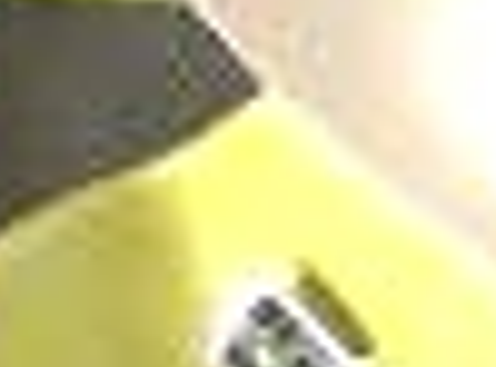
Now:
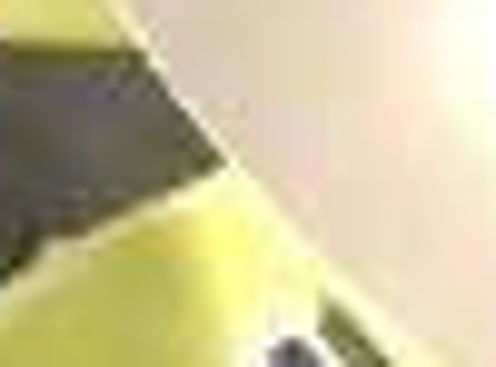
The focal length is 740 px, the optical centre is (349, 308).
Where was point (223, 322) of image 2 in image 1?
[202, 280]
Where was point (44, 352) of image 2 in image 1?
[29, 301]
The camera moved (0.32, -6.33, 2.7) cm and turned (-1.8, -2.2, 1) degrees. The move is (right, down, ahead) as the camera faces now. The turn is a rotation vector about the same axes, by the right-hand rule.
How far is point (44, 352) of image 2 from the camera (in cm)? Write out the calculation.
In image 1: (29, 301)
Lens distortion: too large to triangulate
Estimated depth ≈ 65.8 cm
